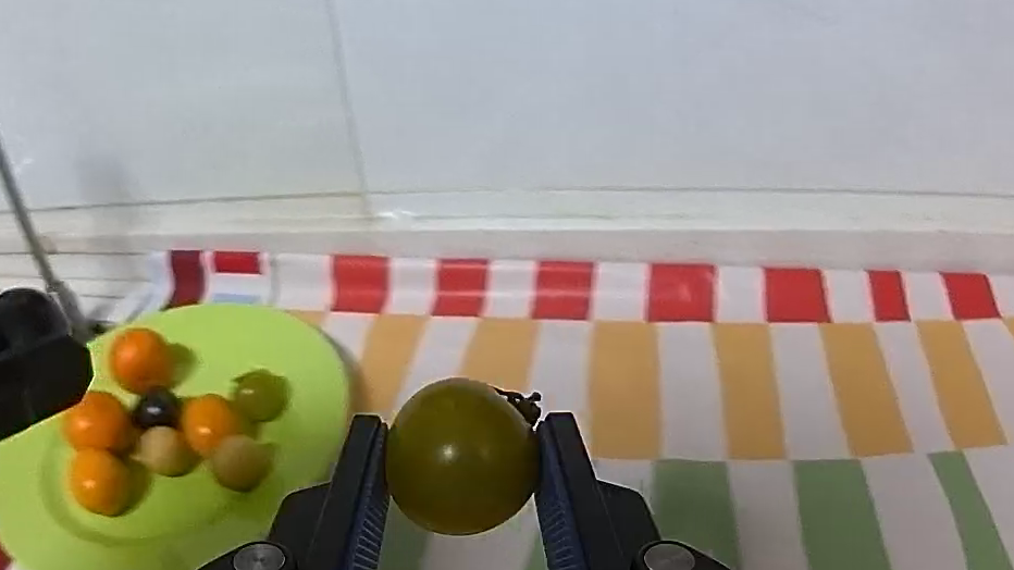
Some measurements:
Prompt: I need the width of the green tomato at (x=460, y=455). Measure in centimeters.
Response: 2.8 cm

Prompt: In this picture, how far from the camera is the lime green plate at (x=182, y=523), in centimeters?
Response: 28.6 cm

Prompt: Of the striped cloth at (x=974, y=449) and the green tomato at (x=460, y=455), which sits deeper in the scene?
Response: the striped cloth

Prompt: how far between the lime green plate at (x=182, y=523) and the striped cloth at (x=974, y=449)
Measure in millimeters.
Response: 404 mm

